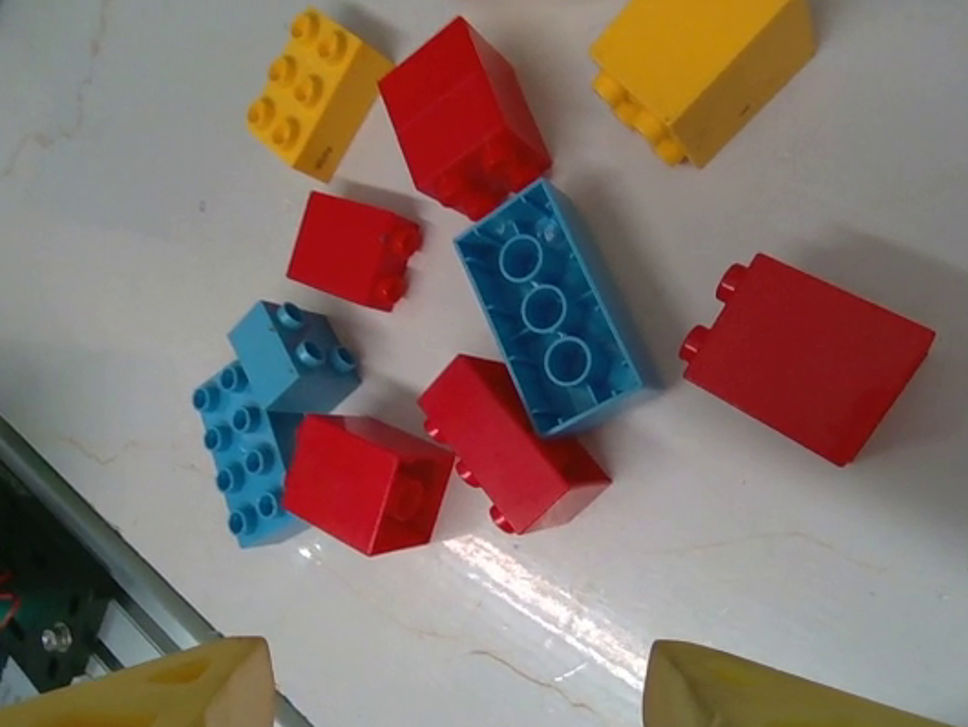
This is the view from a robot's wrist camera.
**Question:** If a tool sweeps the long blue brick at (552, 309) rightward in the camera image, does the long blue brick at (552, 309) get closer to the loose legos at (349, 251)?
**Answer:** No.

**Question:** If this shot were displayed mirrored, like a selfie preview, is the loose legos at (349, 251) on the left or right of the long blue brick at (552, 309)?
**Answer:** Right.

